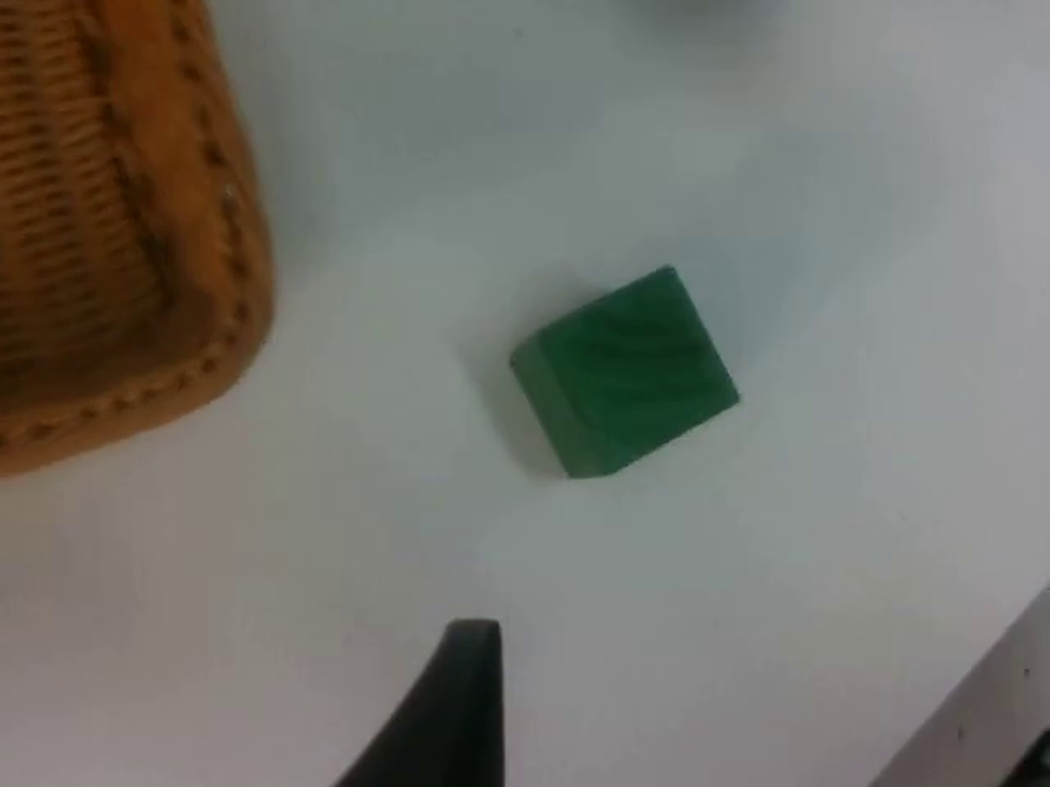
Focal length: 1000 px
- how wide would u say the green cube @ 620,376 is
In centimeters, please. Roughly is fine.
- Maybe 6 cm.
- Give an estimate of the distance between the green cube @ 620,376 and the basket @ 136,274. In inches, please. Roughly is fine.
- Somewhere around 6 in.
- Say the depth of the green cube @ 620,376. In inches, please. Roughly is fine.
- Its depth is about 12 in.
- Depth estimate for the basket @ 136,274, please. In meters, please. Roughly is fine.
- Its depth is about 0.31 m.
